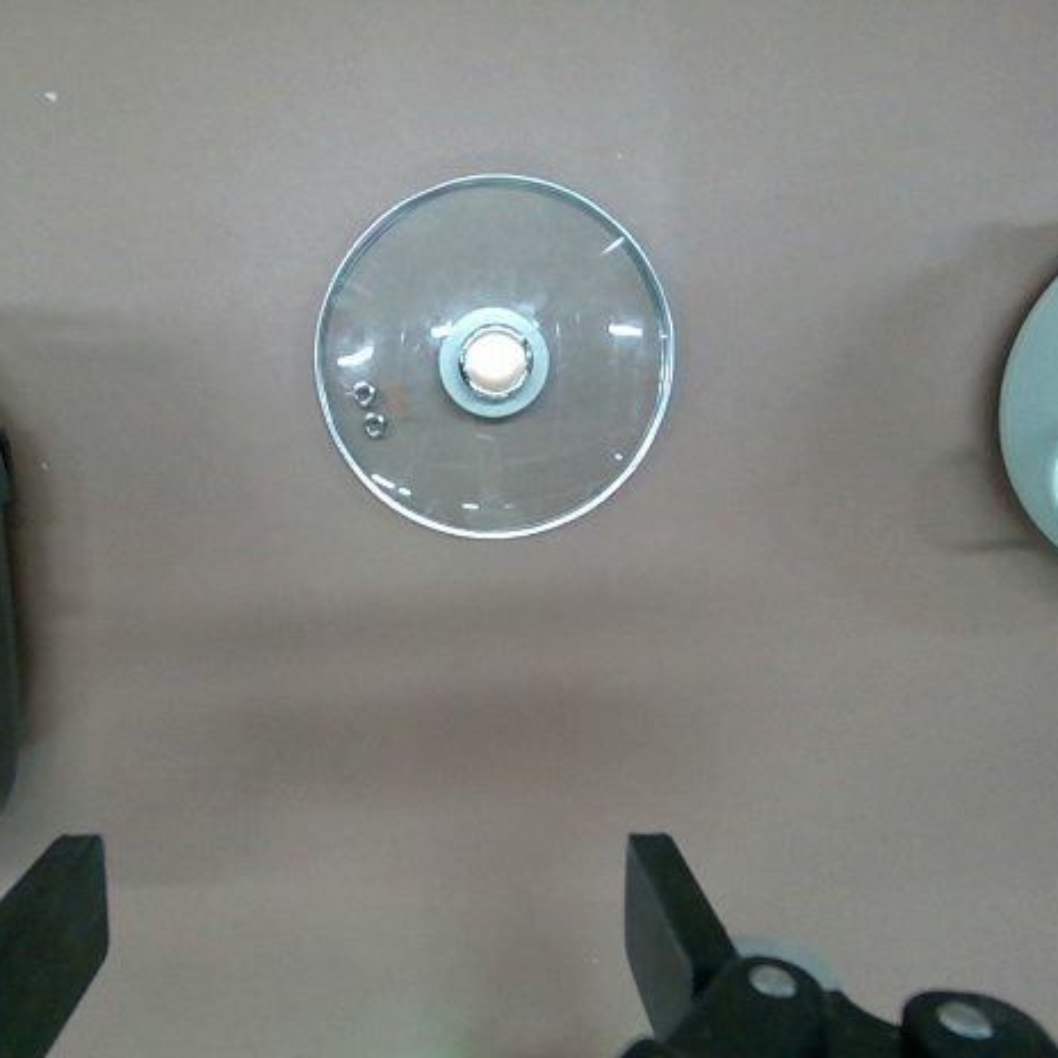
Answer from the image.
(1) Estimate depth: the lid seen at x=495, y=345.
A. 287.0 cm
B. 98.1 cm
C. 167.8 cm
D. 57.3 cm
Solution: D
(2) 9.8 cm: is the lid seen at x=495, y=345 wider than that?
A. Yes
B. No
Solution: A
